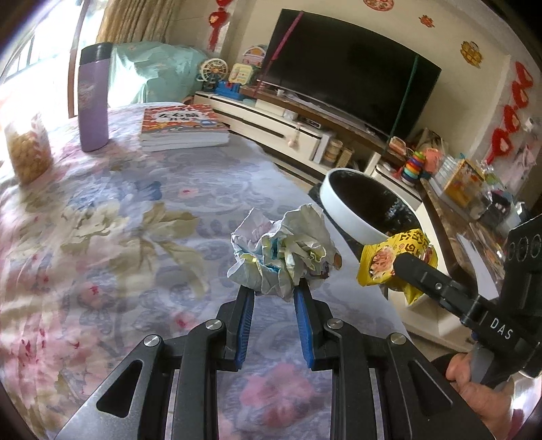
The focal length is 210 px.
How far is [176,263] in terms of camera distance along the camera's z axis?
0.538 ft

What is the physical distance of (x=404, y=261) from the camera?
126 mm

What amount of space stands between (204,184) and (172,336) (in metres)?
0.183

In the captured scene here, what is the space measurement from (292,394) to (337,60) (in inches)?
62.14

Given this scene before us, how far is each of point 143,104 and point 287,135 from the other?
1014 millimetres

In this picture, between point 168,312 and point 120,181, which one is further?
point 120,181

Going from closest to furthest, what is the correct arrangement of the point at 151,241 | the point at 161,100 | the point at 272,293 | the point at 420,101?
the point at 272,293 < the point at 151,241 < the point at 420,101 < the point at 161,100

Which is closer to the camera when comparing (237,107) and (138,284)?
(138,284)

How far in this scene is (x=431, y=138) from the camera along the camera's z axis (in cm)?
107.0

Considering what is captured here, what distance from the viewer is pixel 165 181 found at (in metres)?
0.231

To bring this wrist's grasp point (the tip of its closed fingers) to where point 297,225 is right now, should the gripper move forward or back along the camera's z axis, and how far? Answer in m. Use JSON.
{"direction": "back", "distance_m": 0.020}

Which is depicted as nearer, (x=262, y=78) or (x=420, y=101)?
(x=420, y=101)

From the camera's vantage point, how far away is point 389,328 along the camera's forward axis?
0.584ft

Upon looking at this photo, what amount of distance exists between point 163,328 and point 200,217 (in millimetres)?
119

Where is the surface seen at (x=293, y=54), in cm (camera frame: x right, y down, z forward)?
(13.4, -126.0, 107.3)

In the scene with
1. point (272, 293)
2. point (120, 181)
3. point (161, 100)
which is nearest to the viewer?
point (272, 293)

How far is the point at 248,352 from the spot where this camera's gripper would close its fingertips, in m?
0.054

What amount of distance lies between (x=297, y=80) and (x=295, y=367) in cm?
160.1

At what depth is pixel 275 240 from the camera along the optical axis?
103 mm

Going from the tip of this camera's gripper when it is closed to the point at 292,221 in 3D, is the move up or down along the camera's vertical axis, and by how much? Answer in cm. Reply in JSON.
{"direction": "up", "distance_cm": 4.1}

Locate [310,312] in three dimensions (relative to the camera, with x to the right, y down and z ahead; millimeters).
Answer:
(16, 34, 85)

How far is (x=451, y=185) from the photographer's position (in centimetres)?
67.2

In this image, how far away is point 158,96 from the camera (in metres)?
1.107

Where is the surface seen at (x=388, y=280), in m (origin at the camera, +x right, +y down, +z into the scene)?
(0.088, 0.037, 0.142)

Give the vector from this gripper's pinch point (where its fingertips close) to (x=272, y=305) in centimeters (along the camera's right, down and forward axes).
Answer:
(-0.1, 2.4, 3.5)

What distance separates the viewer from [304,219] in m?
0.113

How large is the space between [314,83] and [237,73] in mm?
629
